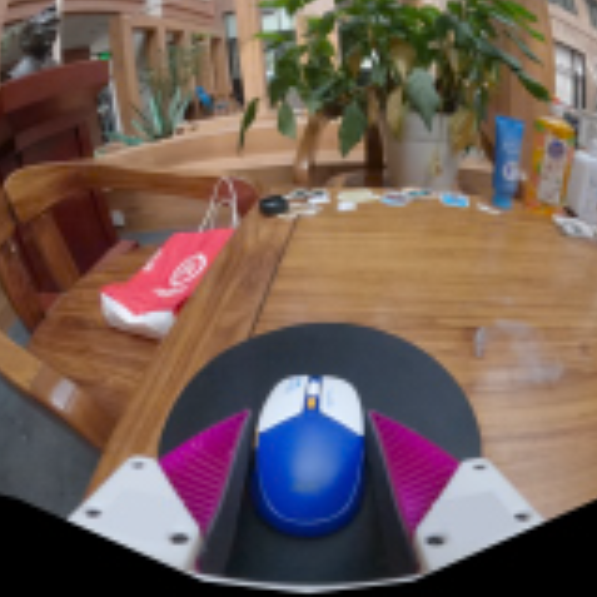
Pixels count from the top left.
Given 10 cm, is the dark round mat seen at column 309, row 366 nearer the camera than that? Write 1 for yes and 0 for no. 0
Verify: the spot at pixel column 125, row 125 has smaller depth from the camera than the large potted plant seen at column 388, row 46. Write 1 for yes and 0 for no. 0
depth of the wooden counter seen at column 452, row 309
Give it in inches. I'd estimate 11.2 in.
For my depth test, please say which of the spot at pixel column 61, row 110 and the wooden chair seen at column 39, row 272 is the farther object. The wooden chair seen at column 39, row 272 is further.
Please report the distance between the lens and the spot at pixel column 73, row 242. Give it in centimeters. About 123.6 cm from the camera.
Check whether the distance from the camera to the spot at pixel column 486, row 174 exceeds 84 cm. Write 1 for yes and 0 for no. 1
